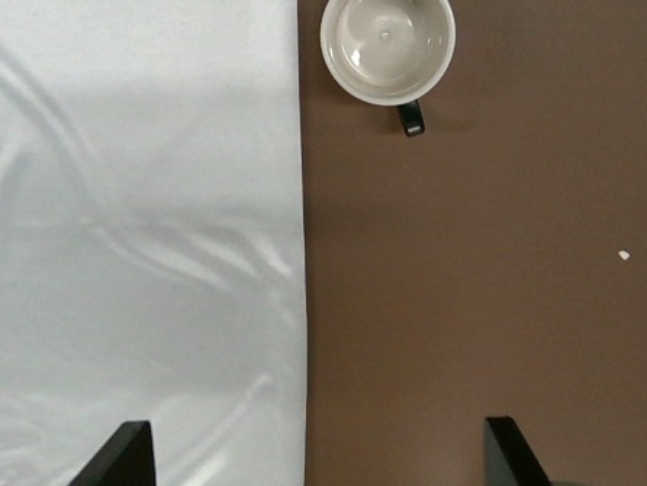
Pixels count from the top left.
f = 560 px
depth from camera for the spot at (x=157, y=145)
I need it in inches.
20.2
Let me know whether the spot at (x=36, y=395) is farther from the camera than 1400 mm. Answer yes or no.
no
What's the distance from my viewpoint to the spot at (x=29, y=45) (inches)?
19.4
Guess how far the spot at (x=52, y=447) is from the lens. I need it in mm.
644
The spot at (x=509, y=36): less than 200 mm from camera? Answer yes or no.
no
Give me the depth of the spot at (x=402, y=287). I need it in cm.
54.0
